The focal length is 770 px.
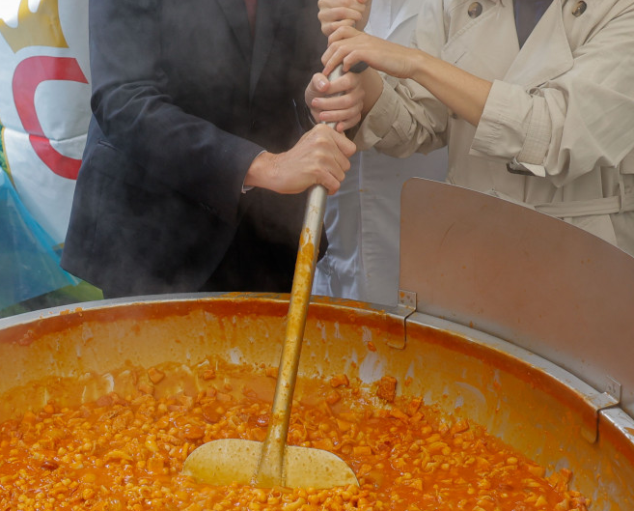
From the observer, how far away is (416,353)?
2035 millimetres

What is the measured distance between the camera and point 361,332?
209 centimetres

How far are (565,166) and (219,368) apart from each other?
1.07m

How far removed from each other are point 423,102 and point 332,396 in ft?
2.91

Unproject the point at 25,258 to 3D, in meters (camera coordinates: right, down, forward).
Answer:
(-1.52, 0.01, 3.92)

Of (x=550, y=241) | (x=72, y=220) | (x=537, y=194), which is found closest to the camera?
(x=550, y=241)

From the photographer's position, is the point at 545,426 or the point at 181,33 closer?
the point at 545,426

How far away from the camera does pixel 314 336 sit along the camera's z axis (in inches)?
84.2

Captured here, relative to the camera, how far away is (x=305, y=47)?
8.15 feet

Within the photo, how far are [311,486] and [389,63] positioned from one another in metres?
1.06

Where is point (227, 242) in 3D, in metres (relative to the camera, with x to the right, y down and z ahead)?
(-0.29, -0.04, 2.48)

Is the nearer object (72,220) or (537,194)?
(537,194)

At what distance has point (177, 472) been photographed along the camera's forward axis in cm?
186

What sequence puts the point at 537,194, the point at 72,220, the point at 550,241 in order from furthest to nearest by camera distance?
the point at 72,220 > the point at 537,194 > the point at 550,241

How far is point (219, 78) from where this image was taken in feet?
7.72

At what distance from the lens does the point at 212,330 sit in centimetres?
215

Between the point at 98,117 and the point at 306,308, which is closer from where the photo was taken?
the point at 306,308

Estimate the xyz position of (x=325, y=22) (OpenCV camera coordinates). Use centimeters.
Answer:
(2, -59, 198)

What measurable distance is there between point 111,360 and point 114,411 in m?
0.14

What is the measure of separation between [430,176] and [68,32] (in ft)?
6.12

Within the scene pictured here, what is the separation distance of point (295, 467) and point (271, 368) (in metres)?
0.42

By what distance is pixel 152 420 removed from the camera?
2.06m

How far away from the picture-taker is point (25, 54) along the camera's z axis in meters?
3.69
